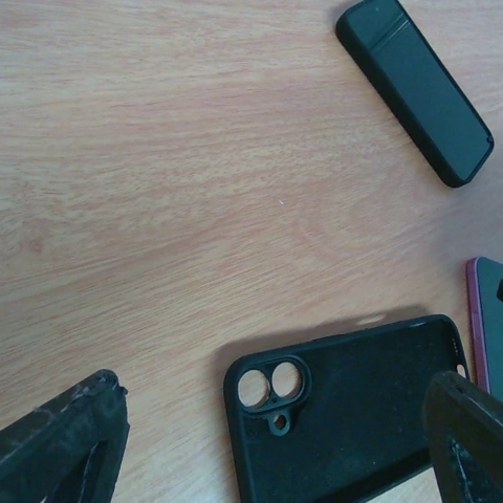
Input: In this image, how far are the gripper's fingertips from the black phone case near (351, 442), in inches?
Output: 5.1
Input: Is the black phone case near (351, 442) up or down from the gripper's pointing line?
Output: down
